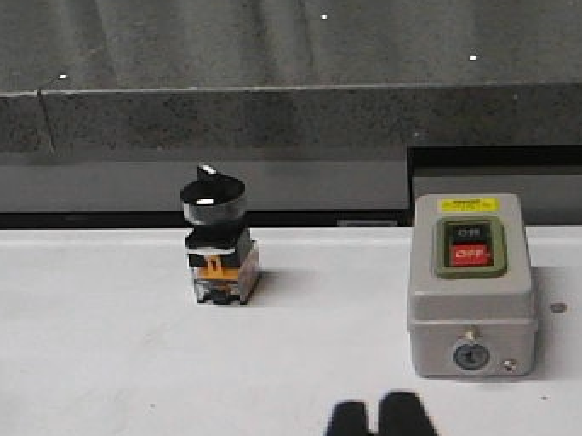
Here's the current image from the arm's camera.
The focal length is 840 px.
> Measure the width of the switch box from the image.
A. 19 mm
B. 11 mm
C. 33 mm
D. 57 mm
D
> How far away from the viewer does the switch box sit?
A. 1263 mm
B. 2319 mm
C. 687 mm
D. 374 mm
D
